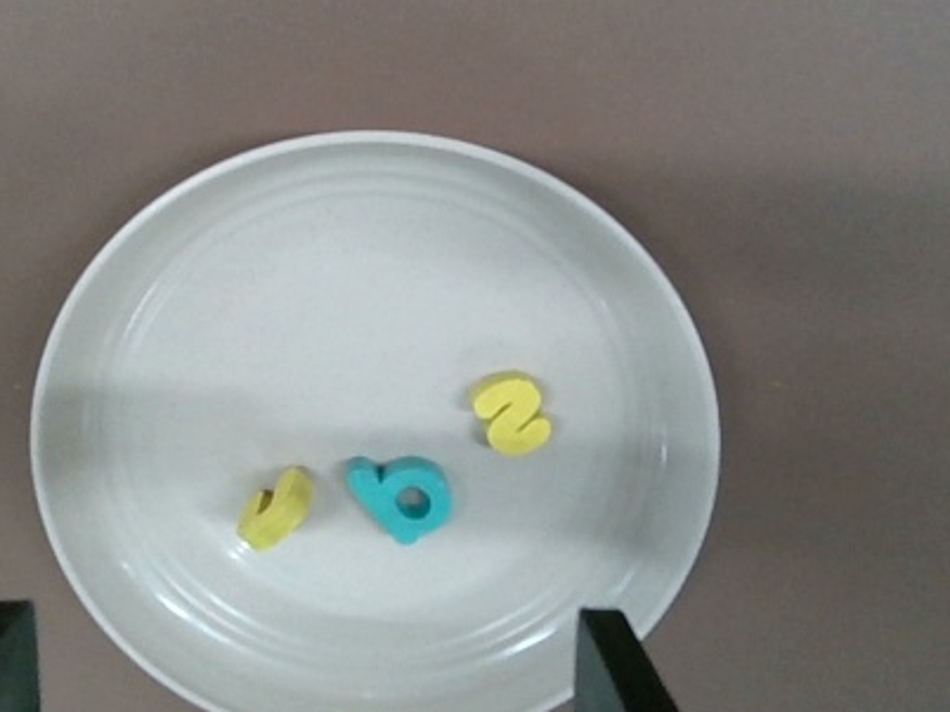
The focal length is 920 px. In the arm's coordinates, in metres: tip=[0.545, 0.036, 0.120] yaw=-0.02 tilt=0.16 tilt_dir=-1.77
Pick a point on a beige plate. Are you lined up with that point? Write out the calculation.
Beige plate: at (320, 277)
Where the gripper would land: (346, 385)
Offset right in the picture ≈ -0.007 m
Offset up in the picture ≈ 0.034 m
Picture right, in the arm's axes = (cos(yaw), sin(yaw)) = (cos(-0.02), sin(-0.02)) = (1.000, -0.020)
Picture up, in the arm's axes = (-sin(yaw), cos(yaw)) = (0.020, 1.000)
Move = offset right · picture right + offset up · picture up = -0.007 · (1.000, -0.020) + 0.034 · (0.020, 1.000) = (-0.006, 0.034) m
New position = tip + move = (0.545, 0.036) + (-0.006, 0.034) = (0.539, 0.070) m
Distance to move = √((-0.006)² + 0.034²) = 0.035 m
Lined up (within 0.02 m)? 0.035 ≥ 0.02, so no
